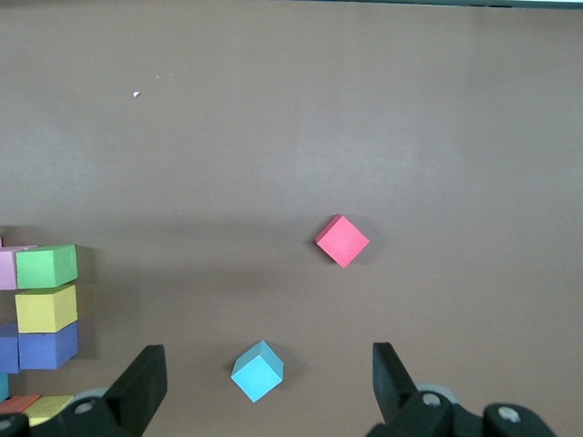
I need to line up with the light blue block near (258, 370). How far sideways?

left 4.2 centimetres

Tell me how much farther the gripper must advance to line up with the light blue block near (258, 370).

roughly 37.6 centimetres

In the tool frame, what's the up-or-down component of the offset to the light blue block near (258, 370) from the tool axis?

down 22.8 centimetres

